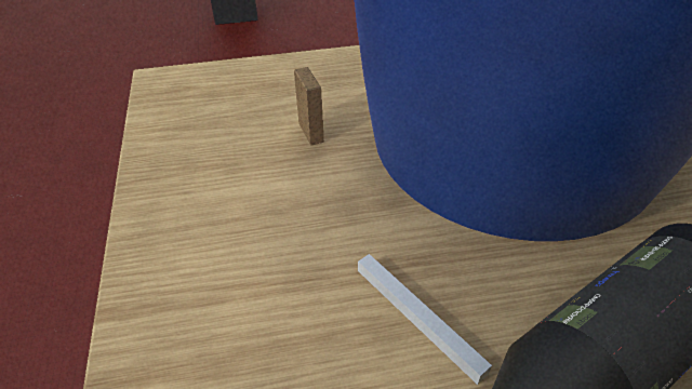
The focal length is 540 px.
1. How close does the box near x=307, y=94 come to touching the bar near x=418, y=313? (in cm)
11.9 cm
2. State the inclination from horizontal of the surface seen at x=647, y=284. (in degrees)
11 degrees
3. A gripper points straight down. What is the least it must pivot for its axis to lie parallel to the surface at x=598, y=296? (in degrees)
55 degrees
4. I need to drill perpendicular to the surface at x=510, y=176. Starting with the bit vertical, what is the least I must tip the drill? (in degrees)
82 degrees
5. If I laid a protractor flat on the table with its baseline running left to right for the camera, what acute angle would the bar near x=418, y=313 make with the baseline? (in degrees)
51 degrees
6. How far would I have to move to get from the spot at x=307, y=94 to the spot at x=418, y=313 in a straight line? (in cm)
17.1 cm
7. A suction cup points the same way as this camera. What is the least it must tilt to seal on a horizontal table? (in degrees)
45 degrees
